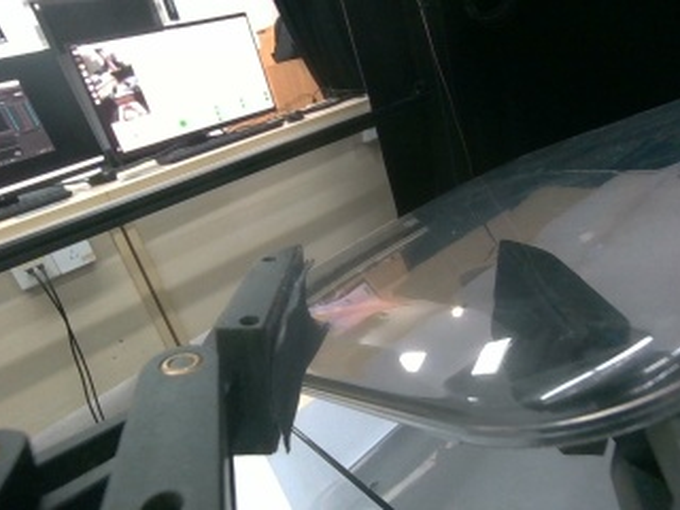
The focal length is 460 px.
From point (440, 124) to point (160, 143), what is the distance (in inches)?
36.40

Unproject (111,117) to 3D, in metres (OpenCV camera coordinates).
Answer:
(-0.718, -0.432, 1.475)

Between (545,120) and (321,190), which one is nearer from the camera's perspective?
(545,120)

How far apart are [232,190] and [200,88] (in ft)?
1.464

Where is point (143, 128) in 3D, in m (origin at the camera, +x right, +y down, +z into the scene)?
(-0.641, -0.414, 1.530)

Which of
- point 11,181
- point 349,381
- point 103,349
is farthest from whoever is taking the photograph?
point 11,181

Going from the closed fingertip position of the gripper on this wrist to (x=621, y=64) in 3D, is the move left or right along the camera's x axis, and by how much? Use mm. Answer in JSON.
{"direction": "right", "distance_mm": 683}

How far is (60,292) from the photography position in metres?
1.157

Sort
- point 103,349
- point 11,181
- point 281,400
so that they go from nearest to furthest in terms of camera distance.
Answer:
1. point 281,400
2. point 103,349
3. point 11,181

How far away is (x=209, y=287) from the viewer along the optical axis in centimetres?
143.2

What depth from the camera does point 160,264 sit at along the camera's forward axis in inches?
52.31

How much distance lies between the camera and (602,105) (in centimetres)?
118.1

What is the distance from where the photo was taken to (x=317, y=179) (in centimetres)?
159.7

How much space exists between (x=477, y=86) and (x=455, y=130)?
0.155m

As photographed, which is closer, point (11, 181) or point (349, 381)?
point (349, 381)

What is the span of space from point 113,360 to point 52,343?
0.525 ft

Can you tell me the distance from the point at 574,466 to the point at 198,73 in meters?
1.673

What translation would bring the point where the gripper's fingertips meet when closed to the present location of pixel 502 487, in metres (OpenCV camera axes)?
(0.060, 0.098, 0.093)

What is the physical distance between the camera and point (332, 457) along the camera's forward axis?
25.0cm

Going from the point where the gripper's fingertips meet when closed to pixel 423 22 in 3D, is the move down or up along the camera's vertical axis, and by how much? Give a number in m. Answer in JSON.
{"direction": "up", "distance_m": 0.639}

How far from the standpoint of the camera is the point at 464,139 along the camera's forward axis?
4.522ft

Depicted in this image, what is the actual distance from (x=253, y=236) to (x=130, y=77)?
0.638 m

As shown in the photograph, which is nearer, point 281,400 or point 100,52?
point 281,400

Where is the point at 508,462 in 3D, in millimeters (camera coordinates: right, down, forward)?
(80, 99, 215)

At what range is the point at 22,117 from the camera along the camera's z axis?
4.442 feet

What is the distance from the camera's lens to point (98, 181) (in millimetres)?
1405

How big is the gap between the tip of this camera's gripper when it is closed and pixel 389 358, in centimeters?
1.7
